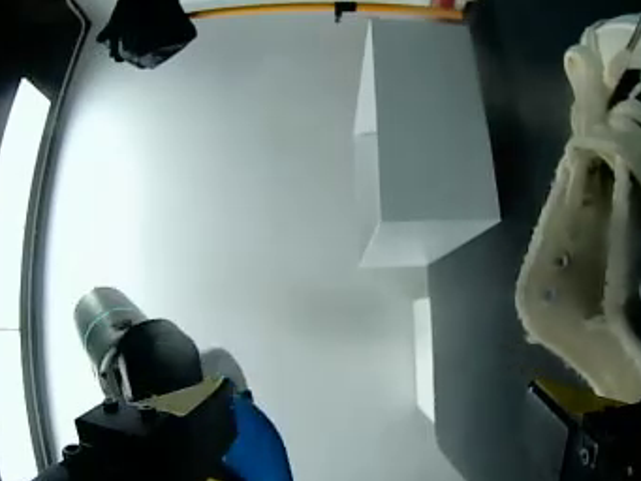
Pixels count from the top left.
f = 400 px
Which of the two, point [365, 275] or point [546, 239], is further from the camera?
point [365, 275]
Distance of point [89, 123] from the lens in meters? Leave out the unit.
1.88
Estimate the real-world distance between point [365, 275] and point [72, 288]. Measure in meters. Leave out the unit.
1.46
Report the point-to-point distance between point [254, 239] and point [546, 239]. Measure in meters. Leave out the unit.
1.58
Give me the depth of point [254, 239]. Measure in meters. Leave out the unit.
1.70
